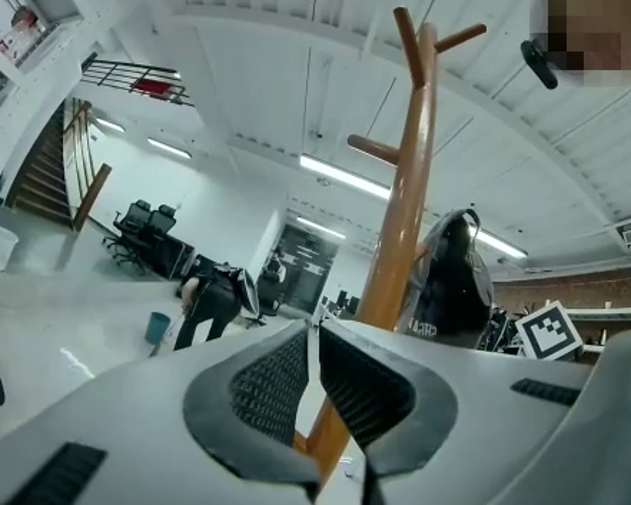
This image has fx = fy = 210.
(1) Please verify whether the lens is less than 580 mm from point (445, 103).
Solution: No.
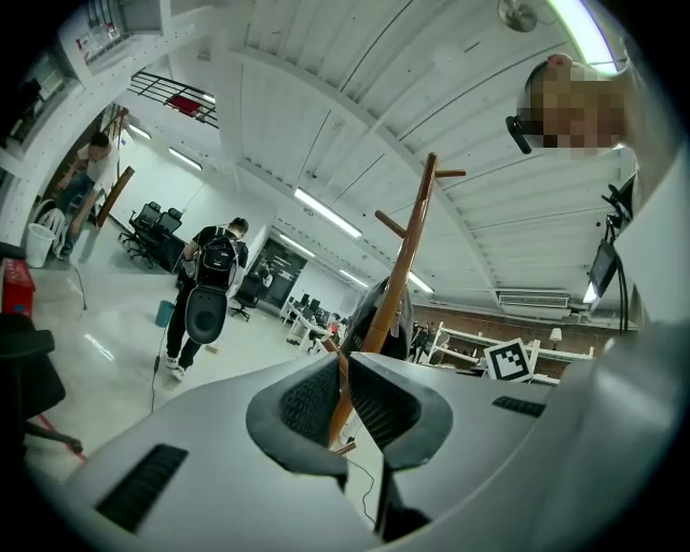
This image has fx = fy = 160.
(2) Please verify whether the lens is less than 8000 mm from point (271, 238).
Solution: Yes.
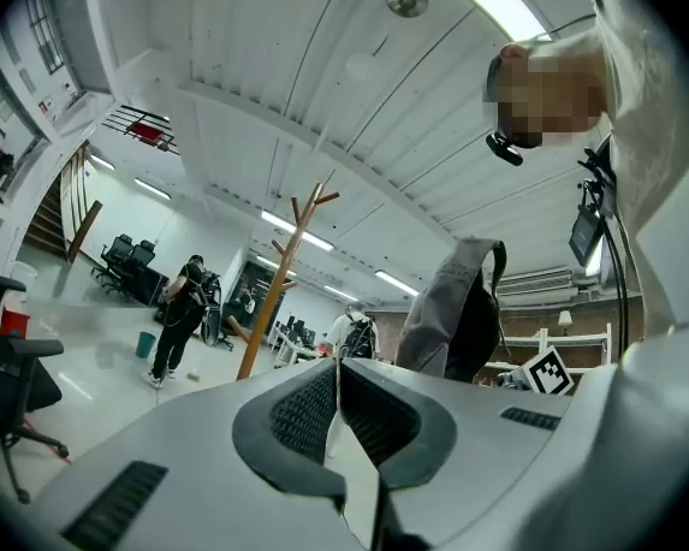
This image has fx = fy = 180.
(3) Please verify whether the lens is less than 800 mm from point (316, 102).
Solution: No.
